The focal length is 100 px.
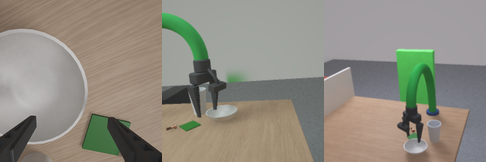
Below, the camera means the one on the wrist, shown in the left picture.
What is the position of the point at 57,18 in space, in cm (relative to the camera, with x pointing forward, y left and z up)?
(11.9, 2.9, 7.7)

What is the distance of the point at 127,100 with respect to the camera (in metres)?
0.151

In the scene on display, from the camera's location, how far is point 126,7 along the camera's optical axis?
12.6cm

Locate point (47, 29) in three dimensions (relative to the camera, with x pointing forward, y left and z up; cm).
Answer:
(12.0, 4.2, 6.5)

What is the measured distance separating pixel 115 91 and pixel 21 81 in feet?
0.434

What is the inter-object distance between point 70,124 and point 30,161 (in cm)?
9.5

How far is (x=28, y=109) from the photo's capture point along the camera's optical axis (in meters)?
0.131

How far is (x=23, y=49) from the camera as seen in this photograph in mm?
107

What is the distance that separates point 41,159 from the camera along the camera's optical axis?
14.4cm

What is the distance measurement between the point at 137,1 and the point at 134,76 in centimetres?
9.2

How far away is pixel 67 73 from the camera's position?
122mm

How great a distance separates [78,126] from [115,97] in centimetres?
7.1

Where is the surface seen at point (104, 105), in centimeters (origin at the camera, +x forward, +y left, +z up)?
(14.9, -3.4, -3.6)

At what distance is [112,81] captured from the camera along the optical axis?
0.143 meters

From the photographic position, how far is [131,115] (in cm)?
15.7

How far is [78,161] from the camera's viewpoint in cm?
16.4

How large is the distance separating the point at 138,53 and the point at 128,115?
0.300ft
